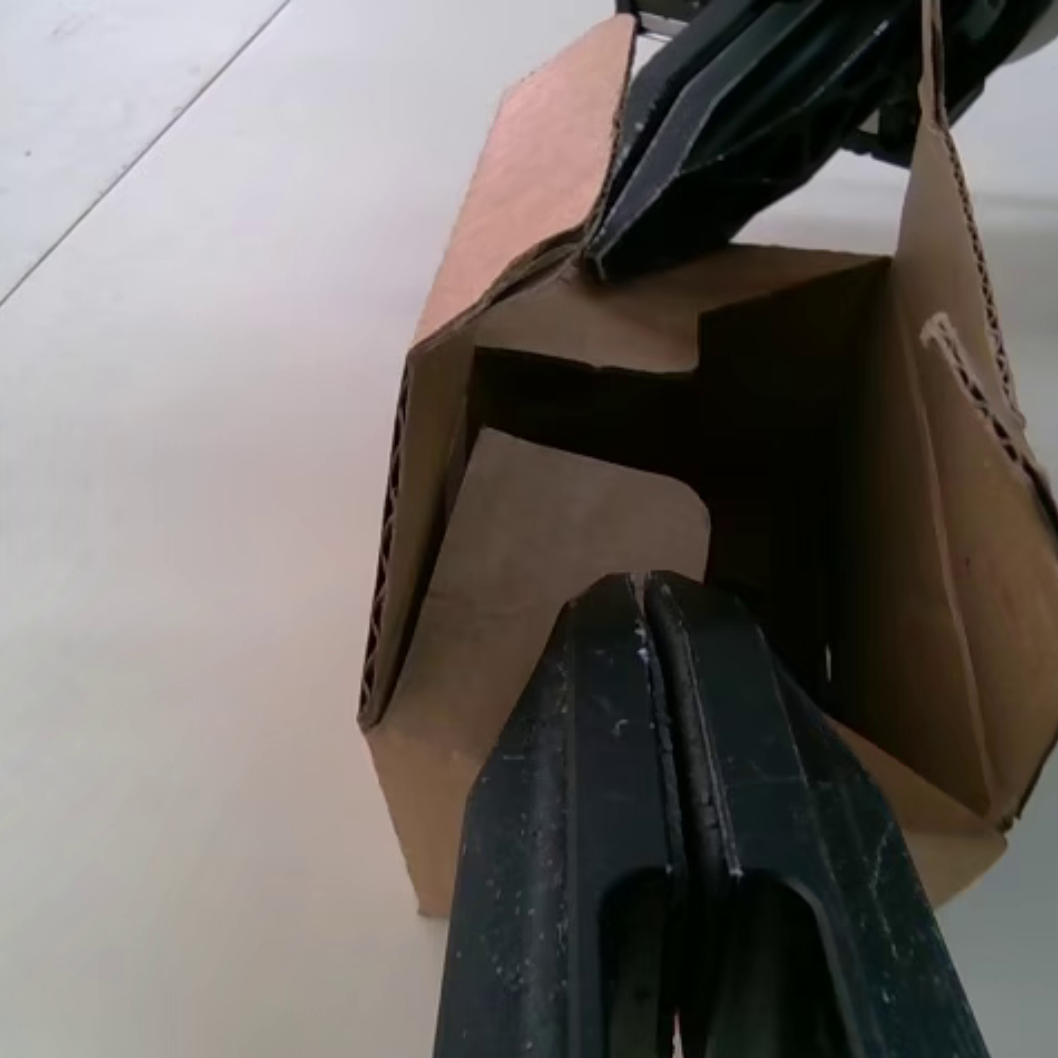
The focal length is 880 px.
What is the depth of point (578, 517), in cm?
11.5
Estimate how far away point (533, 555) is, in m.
0.110
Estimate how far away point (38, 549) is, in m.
0.195
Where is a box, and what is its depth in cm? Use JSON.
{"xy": [553, 451], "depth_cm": 11.9}
